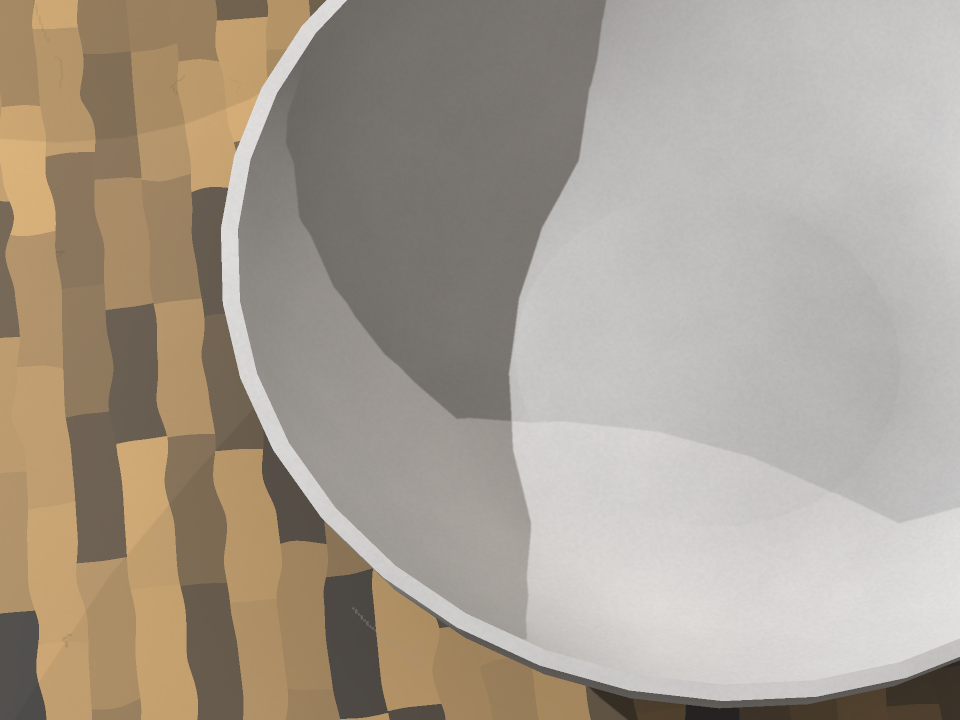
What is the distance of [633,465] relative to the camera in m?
0.678

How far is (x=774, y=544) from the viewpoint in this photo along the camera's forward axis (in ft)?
2.197

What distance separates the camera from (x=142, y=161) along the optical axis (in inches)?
28.12

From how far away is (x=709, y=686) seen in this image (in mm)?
613

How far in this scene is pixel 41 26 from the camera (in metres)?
0.730

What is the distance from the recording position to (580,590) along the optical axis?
25.96 inches

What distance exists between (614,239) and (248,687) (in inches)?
4.43

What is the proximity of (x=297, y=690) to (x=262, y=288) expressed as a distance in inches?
2.81

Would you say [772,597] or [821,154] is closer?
[772,597]

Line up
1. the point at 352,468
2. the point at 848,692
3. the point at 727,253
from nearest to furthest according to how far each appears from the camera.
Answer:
the point at 848,692 → the point at 352,468 → the point at 727,253

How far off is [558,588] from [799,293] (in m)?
0.079

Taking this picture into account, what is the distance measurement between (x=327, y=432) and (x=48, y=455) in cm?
5.7

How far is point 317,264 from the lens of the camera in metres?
0.679

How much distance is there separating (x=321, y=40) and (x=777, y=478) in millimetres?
115

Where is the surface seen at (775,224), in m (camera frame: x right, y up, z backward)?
(0.056, 0.026, -0.704)

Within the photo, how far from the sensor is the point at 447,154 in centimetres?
70.1

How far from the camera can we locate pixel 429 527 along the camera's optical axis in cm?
65.8

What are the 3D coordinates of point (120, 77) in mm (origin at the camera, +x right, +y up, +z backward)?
(-70, 55, -724)

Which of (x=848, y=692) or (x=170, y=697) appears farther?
(x=170, y=697)

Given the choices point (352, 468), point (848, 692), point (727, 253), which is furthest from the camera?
point (727, 253)

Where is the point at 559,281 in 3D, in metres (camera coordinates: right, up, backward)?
(0.015, 0.015, -0.697)

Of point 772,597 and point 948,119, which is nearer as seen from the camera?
point 772,597
